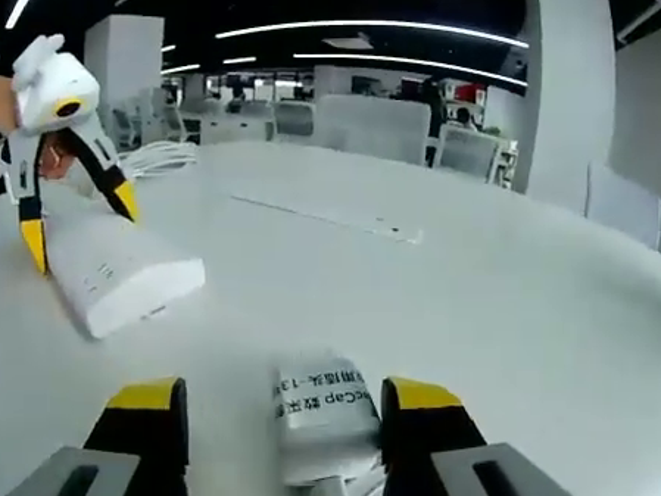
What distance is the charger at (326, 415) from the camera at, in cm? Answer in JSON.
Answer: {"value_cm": 9.2}
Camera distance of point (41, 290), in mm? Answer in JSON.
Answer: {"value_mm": 162}
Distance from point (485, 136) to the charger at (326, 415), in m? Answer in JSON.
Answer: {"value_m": 2.120}
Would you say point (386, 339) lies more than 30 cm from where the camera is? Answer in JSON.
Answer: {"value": false}
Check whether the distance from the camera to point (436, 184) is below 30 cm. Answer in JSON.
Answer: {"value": false}
